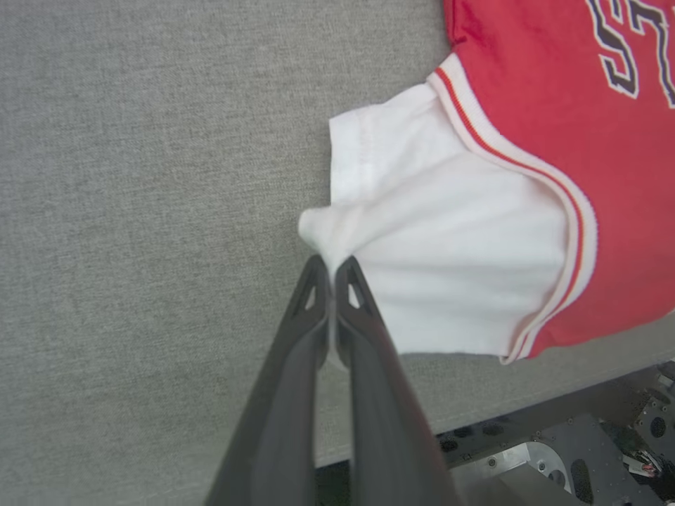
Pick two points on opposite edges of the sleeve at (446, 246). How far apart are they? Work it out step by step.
Actual size ≈ 12.0 cm
Endpoints: (331, 146), (525, 316)
Size in the image = √((525 − 331)² + (316 − 146)²) = 258 px
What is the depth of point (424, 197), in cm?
14.6
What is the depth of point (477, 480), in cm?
34.7
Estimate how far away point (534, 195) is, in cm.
15.6
